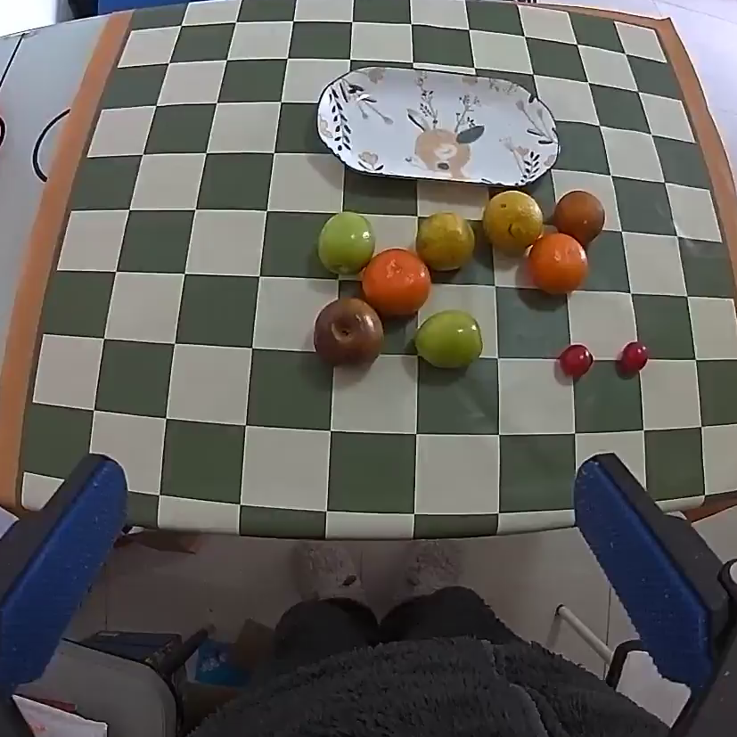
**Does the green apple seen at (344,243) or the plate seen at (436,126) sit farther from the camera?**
the plate

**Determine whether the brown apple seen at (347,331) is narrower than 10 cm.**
yes

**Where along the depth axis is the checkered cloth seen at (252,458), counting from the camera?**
about 48 cm

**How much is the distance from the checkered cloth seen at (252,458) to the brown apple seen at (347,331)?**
about 15 cm

